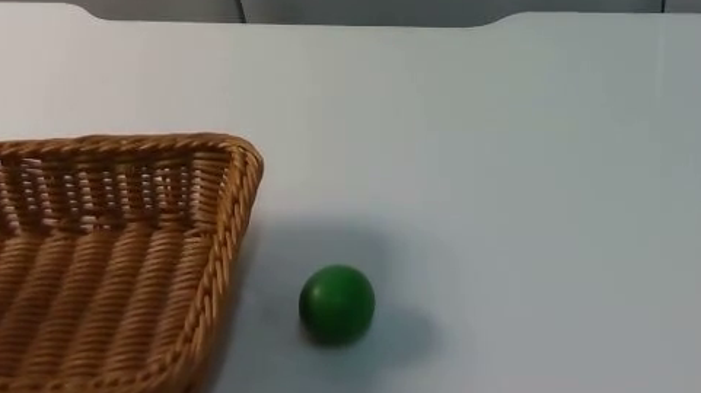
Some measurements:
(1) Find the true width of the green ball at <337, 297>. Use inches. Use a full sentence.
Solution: In reality, the green ball at <337, 297> is 1.7 in wide.
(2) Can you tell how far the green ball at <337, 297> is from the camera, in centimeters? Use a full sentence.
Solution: From where the picture was taken, the green ball at <337, 297> is about 50.1 cm away.
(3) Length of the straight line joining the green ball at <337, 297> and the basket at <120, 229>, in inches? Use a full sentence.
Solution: As the crow flies, the green ball at <337, 297> to the basket at <120, 229> is 6.7 in.
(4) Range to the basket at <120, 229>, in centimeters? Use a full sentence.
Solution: From the lens, the basket at <120, 229> is about 57.7 cm away.
